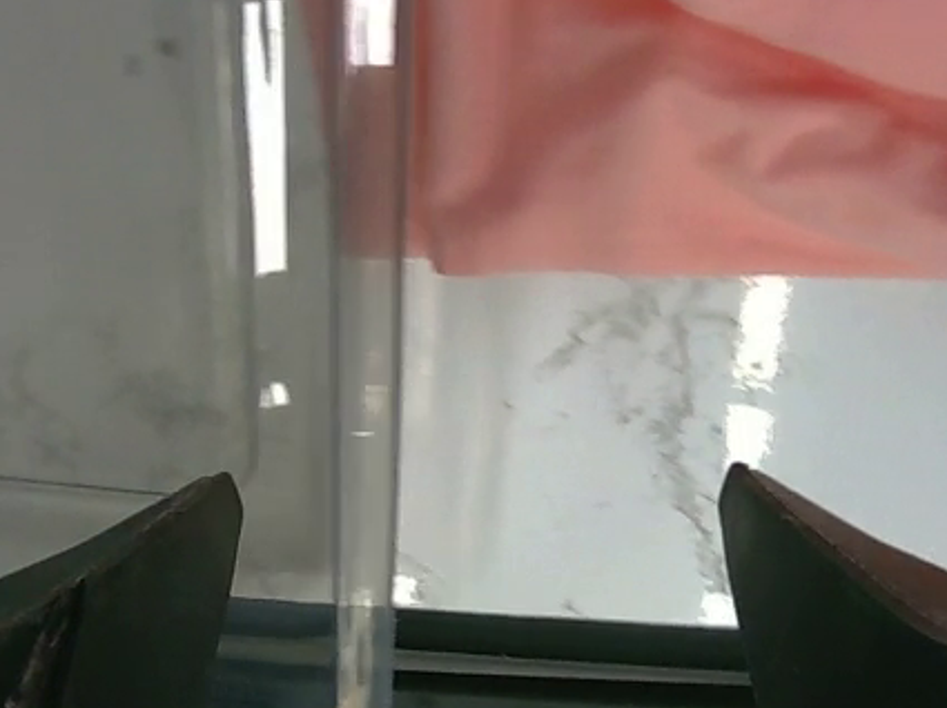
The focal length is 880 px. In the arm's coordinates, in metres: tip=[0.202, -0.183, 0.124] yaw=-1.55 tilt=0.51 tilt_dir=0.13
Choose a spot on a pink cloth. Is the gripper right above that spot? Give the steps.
Pink cloth: pixel (711, 61)
Going straight down, the gripper lands at: (502, 308)
Gap right in the picture ≈ 0.053 m
Gap up in the picture ≈ 0.068 m
Picture right, in the arm's axes = (cos(yaw), sin(yaw)) = (cos(-1.55), sin(-1.55)) = (0.021, -1.000)
Picture up, in the arm's axes = (-sin(yaw), cos(yaw)) = (1.000, 0.021)
Move = gap right · picture right + gap up · picture up = 0.053 · (0.021, -1.000) + 0.068 · (1.000, 0.021) = (0.069, -0.052) m
Goal = tip + move = (0.202, -0.183) + (0.069, -0.052) = (0.271, -0.235) m
Length of the move = √(0.069² + (-0.052)²) = 0.086 m
Lined up (within 0.02 m)? 0.086 ≥ 0.02, so no
